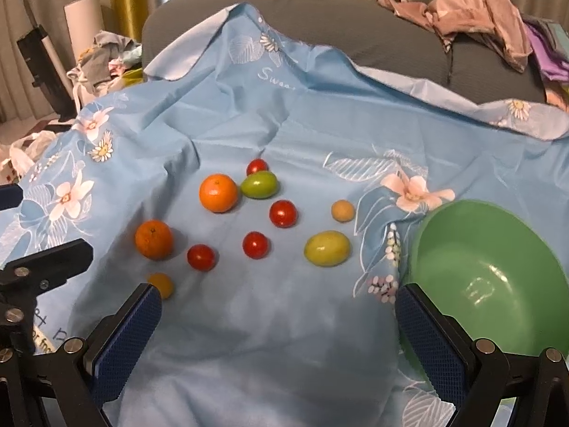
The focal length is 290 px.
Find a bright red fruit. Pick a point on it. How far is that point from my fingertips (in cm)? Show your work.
Where the fingertips would meet: at (281, 281), depth: about 12.9 cm
Bright red fruit: at (284, 214), depth: about 31.0 cm
Ahead = object depth - fingertip depth = 31.0 - 12.9 = 18.1 cm
Right of the fingertips: about 0.5 cm
Down from the fingertips: about -2.4 cm
Total distance = sqrt(ahead^2 + right^2 + down^2) = sqrt(18.1^2 + 0.5^2 + (-2.4)^2) = 18.3 cm
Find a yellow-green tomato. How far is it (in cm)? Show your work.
Pixel: (327, 248)
Edge pixels: (304, 248), (351, 248)
Apparent size = 351 - 304 = 47 px
Actual size: about 4.6 cm
Depth = focal length * actual size / apparent size = 290 * 4.6 / 47 = 28.4 cm
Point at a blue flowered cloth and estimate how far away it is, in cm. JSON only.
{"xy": [273, 371], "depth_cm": 18.8}
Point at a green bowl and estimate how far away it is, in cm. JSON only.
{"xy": [489, 273], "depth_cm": 25.6}
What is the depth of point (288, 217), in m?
0.310
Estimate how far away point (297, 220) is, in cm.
32.8
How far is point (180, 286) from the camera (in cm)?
26.4
